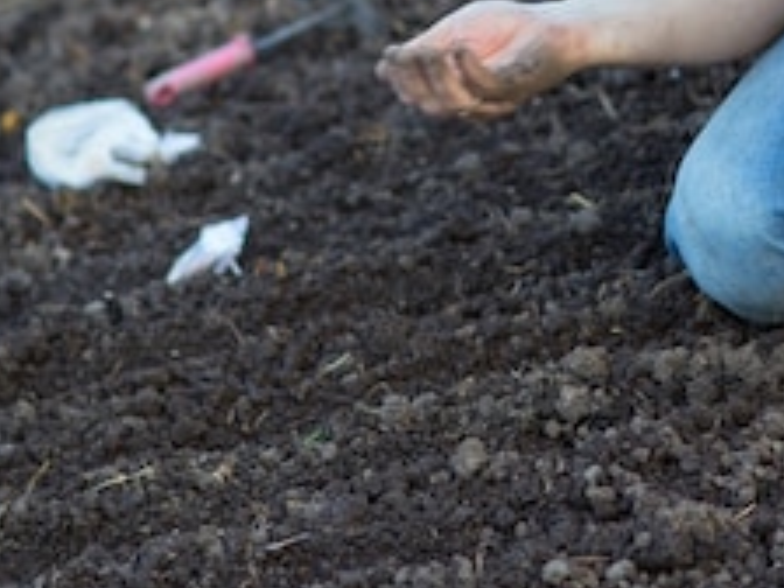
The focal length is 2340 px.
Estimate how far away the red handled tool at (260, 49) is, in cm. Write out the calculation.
Opposite edges: (143, 102), (343, 2)
Real span parallel to the image plane ≈ 36.1 cm
Span in the image = √((343 - 143)² + (102 - 2)²) = 224 px
Depth = focal length · real span / span in the image = 2340 · 36.1 / 224 = 377.1 cm
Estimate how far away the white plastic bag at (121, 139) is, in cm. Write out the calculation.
Opposite edges: (25, 150), (198, 136)
Real span parallel to the image plane ≈ 26.7 cm
Span in the image = √((198 - 25)² + (150 - 136)²) = 174 px
Depth = focal length · real span / span in the image = 2340 · 26.7 / 174 = 359.1 cm
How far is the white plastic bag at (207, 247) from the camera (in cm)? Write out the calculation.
Opposite edges: (167, 285), (248, 219)
Real span parallel to the image plane ≈ 14.5 cm
Span in the image = √((248 - 167)² + (285 - 219)²) = 104 px
Depth = focal length · real span / span in the image = 2340 · 14.5 / 104 = 326.2 cm
